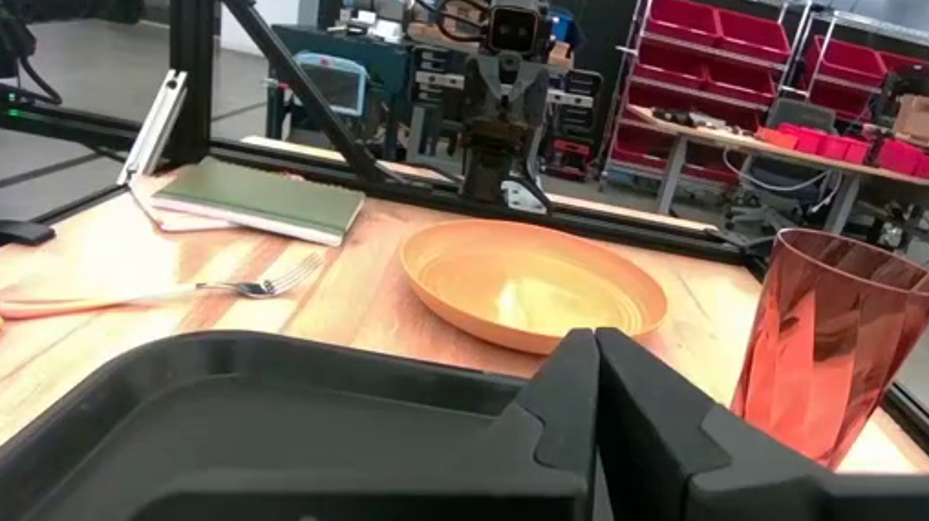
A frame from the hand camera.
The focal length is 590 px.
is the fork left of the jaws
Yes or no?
Yes.
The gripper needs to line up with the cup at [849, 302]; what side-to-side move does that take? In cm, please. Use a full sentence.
For the fingers to line up with the cup, the hand should shift 14.7 cm to the right.
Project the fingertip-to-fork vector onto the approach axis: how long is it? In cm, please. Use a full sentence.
Looking down the gripper's axis, the fingertips are behind the fork by 23.7 cm.
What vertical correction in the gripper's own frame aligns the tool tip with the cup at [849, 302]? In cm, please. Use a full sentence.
For the arm to point straight at the cup at [849, 302], its up/down shift in the gripper's frame is 7.3 cm down.
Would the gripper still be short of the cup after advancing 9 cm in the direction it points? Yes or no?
Yes.
